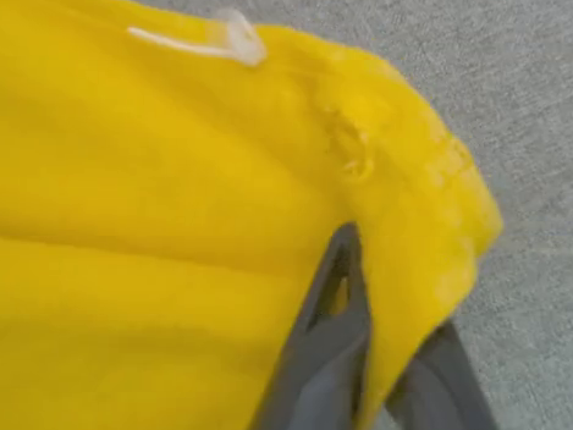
Input: How far off is pixel 138,89 from whoever took this picture? Use inches. No need to be exact.
Output: 5 inches
Input: Estimate the camera's range to pixel 69,163. Use inches. No need to be exact.
Output: 5 inches
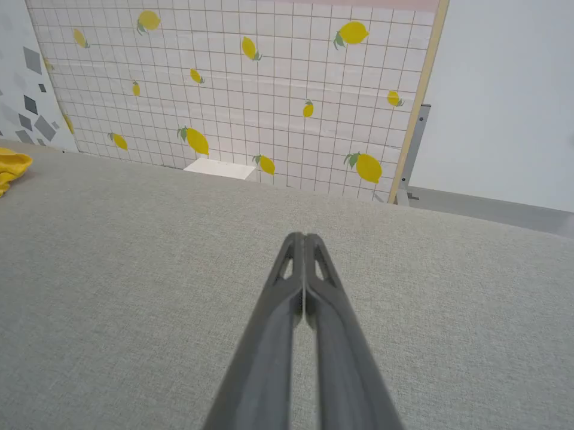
Input: How far off is pixel 155,194 from whoever took this picture? Use inches. No need to be exact.
Output: 16 inches
Input: Estimate the camera's range to pixel 139,53. Use inches. No need to be exact.
Output: 35 inches
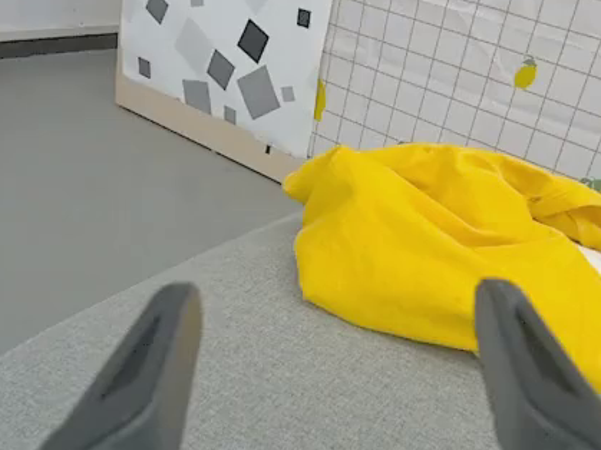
Input: How far off is pixel 46,154 from whoever took this picture? Use inches. No need to be exact.
Output: 55 inches
Input: Estimate the camera's range to pixel 248,65. Use inches. No need to be exact.
Output: 54 inches
